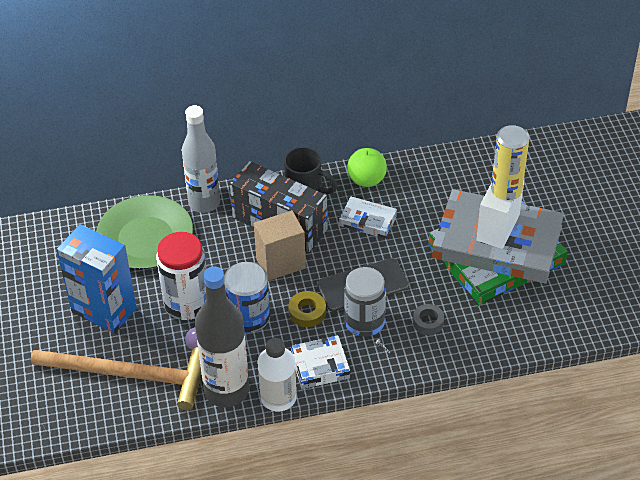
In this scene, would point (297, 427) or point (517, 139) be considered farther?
point (297, 427)

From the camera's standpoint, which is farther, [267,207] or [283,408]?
[267,207]

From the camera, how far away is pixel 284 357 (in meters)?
2.29

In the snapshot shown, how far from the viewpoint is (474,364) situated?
242.2 centimetres

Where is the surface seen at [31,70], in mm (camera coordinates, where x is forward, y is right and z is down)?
(2704, -543, -319)

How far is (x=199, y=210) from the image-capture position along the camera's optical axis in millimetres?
2651

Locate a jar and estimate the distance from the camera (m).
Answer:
(364,301), 2.390 m

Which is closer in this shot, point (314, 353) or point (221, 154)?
point (314, 353)

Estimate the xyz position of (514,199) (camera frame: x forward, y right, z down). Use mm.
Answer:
(2445, 331, -69)

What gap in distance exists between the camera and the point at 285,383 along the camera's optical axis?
231.2cm

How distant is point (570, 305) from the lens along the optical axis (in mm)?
2501

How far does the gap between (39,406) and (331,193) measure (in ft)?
2.17

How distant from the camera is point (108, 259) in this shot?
7.744 feet

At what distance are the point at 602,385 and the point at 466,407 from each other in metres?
0.33

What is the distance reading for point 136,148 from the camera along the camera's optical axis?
2916mm

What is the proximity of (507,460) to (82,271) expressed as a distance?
1301 millimetres

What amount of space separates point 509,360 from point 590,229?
33.8 centimetres

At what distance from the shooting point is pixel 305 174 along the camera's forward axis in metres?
2.61
